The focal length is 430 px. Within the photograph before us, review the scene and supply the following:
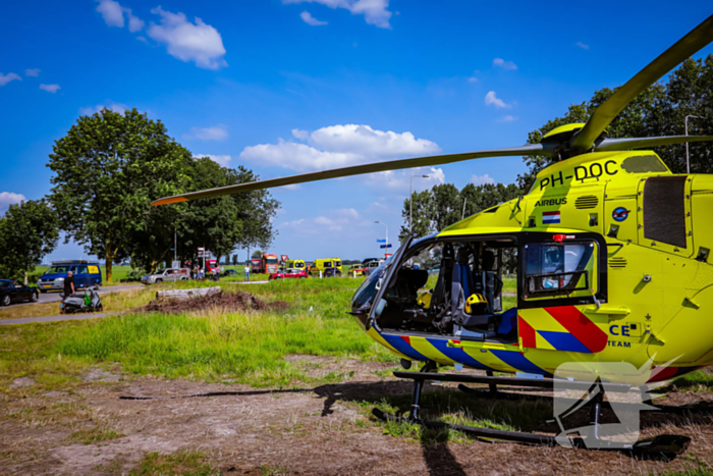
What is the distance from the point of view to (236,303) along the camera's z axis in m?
17.4

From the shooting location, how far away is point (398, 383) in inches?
313

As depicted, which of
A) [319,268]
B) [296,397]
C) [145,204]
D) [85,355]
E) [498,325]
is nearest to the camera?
[498,325]

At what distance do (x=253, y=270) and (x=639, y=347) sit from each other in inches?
2735

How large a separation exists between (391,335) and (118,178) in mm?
39439

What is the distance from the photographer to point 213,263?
5412 centimetres

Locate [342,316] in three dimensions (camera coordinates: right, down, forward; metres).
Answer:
(-0.50, 2.88, 15.77)

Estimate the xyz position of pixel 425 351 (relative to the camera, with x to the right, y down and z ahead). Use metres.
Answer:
(0.90, 1.49, 5.64)

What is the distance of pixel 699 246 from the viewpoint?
14.1ft

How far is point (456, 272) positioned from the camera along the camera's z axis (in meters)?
5.83

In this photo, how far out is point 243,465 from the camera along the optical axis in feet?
14.6

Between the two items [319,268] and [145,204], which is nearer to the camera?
[145,204]

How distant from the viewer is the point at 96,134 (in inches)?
1512

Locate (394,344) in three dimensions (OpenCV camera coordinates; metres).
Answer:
(0.52, 1.45, 5.89)

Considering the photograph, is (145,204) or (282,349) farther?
(145,204)

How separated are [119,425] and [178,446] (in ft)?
4.44

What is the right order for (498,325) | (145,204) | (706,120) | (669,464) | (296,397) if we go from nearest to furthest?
(669,464) → (498,325) → (296,397) → (706,120) → (145,204)

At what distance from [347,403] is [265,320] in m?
6.96

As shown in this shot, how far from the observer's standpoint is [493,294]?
266 inches

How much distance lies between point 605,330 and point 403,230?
55.6 meters

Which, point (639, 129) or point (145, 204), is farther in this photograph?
point (145, 204)

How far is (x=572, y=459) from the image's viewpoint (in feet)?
14.6

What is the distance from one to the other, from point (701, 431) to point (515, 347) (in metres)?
2.45
